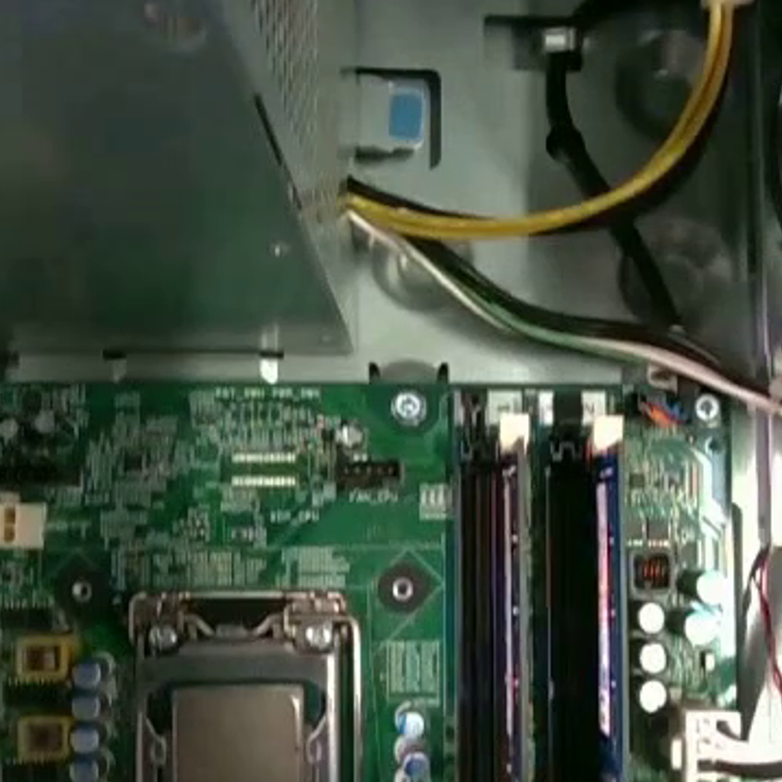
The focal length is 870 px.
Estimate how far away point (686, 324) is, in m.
0.224
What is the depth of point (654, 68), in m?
0.227
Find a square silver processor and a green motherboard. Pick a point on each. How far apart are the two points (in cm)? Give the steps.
Square silver processor: pixel (237, 732), depth ≈ 19.7 cm
Green motherboard: pixel (149, 686), depth ≈ 19.7 cm
Gap across the image ≈ 2.3 cm
Depth gap = 19.7 − 19.7 = 0.0 cm
Straight-line distance = √(gap across the image² + depth gap²) = √(2.3² + 0.0²) = 2.3 cm
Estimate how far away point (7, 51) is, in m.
0.085
